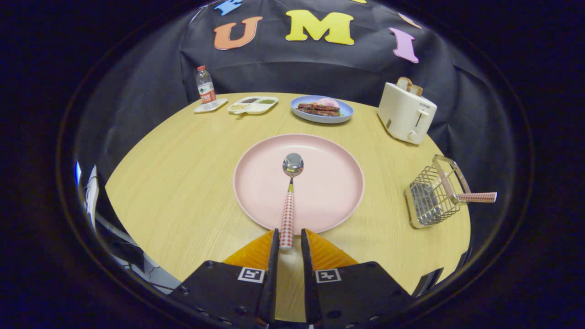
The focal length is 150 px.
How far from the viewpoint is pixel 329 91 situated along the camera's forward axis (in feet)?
2.092

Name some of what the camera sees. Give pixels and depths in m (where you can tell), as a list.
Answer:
- divided white dish [254,104]: 0.446 m
- white toaster [406,114]: 0.286 m
- spoon [289,200]: 0.195 m
- water bottle [205,87]
- fork [478,197]
- round wooden table [182,182]: 0.227 m

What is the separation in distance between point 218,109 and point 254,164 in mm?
399

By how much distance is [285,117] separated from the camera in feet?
1.377

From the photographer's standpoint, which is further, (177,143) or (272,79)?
(272,79)

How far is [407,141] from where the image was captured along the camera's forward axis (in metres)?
0.336

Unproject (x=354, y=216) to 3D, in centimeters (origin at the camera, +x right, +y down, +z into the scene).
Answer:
(8.6, 8.3, 19.6)

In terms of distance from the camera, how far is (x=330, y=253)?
0.314ft

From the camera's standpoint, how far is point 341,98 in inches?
25.78

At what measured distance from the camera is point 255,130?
35.9cm

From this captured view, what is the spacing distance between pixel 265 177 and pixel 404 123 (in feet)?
1.282

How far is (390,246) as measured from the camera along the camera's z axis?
0.150 meters

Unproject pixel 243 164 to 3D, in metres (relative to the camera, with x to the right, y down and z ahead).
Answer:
(-0.088, -0.006, 0.236)

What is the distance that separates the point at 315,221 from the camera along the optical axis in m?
0.183

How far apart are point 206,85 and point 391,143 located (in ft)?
2.175

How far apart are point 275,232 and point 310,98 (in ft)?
1.691

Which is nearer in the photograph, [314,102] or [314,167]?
[314,167]

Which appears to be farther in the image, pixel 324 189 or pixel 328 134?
pixel 328 134
